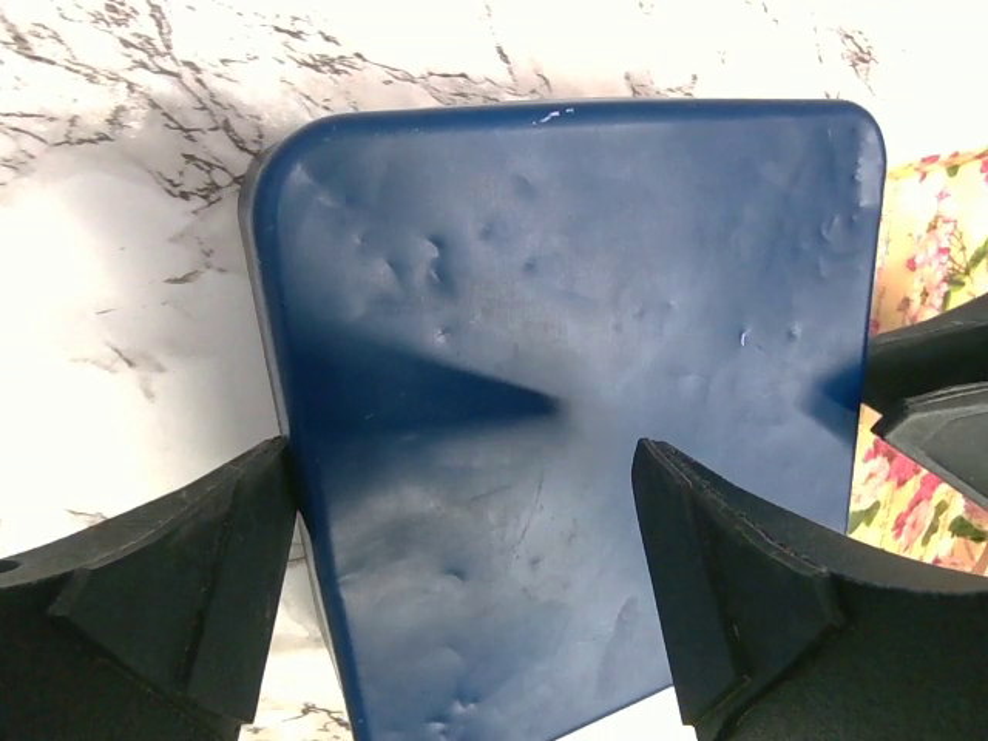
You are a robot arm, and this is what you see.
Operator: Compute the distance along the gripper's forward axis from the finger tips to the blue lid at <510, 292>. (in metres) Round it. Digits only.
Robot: 0.03
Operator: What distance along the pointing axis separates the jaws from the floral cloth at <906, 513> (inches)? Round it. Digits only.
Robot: 4
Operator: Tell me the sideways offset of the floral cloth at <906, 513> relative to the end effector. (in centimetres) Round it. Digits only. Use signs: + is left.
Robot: -27
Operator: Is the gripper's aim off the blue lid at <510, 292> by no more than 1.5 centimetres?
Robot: No.
